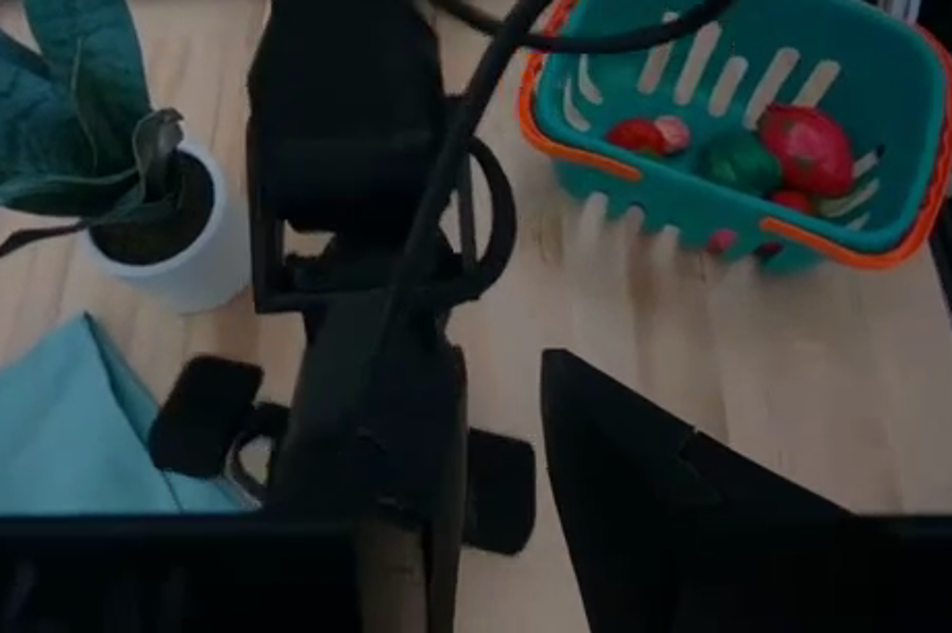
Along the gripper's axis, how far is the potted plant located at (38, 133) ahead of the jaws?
22.5cm.
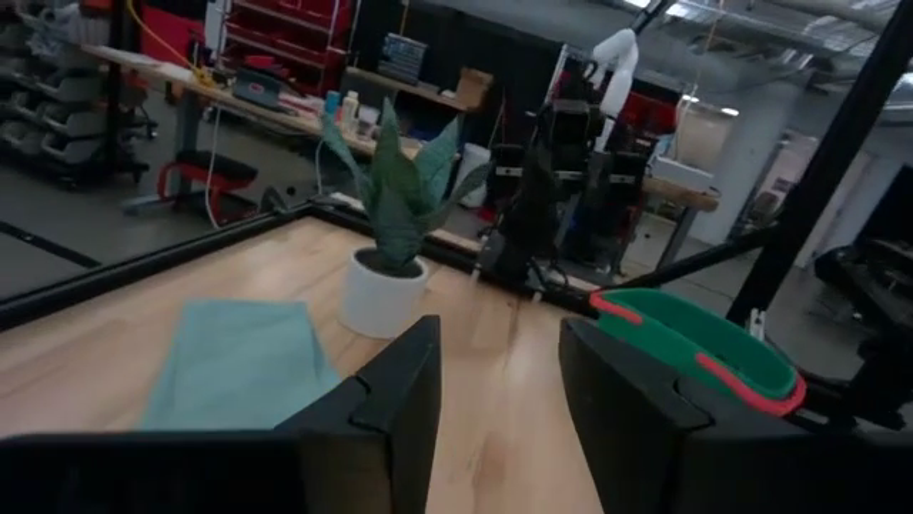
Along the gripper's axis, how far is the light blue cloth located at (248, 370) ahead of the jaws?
23.5cm.
